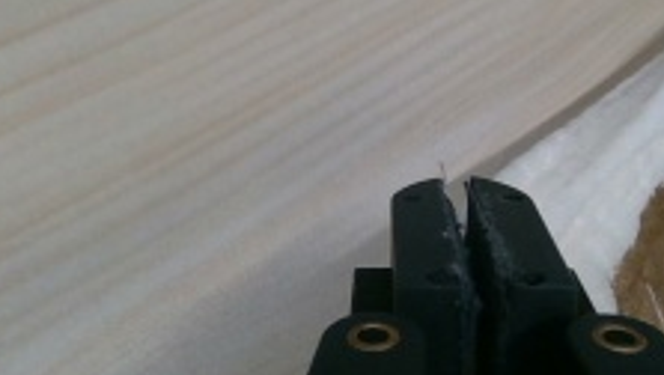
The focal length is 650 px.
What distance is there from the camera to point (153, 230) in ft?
0.478

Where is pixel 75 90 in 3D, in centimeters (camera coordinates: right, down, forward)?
(-6.1, -2.3, 16.3)

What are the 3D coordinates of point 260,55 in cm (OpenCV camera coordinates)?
(-1.8, -3.4, 17.0)

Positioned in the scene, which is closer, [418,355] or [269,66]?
[418,355]

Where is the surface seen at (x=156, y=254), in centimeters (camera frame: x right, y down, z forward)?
(-3.7, 1.4, 14.3)

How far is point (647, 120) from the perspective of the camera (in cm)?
16.2

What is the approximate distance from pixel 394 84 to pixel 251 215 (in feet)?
0.167

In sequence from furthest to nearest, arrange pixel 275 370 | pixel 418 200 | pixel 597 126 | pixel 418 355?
pixel 597 126, pixel 275 370, pixel 418 200, pixel 418 355

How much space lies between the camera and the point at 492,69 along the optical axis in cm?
17.0

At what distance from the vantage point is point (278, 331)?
136 millimetres

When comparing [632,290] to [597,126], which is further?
[597,126]

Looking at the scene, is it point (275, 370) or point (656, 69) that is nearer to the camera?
point (275, 370)

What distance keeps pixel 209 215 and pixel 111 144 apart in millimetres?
30

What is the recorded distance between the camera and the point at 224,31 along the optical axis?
0.569ft

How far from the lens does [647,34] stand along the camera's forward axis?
7.01 inches

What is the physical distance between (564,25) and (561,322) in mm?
127

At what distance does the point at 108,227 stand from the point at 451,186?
0.254 ft

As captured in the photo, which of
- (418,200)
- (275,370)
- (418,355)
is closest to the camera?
(418,355)

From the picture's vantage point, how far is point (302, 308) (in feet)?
0.453

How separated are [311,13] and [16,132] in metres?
0.078

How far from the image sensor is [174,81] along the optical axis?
6.49 inches

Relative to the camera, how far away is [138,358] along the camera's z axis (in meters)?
0.133

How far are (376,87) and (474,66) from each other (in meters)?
0.028
